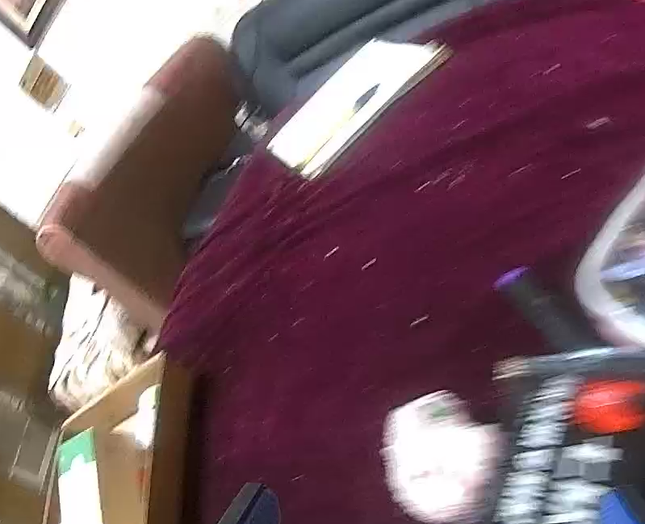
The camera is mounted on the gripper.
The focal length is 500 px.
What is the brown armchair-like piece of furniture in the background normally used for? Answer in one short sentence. It is normally used for sitting on.
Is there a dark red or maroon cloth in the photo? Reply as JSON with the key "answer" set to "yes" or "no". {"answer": "yes"}
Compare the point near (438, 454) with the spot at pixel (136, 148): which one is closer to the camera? point near (438, 454)
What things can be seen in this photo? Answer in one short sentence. There is a maroon cloth, a pad of white paper, a brown sofa or armchair, a dark chair, an open box, a dark marker-like object with a purple end, and a blurry pale object.
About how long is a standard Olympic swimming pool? 50 metres
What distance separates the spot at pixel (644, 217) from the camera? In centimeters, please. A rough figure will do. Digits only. 17
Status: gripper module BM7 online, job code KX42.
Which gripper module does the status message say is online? BM7
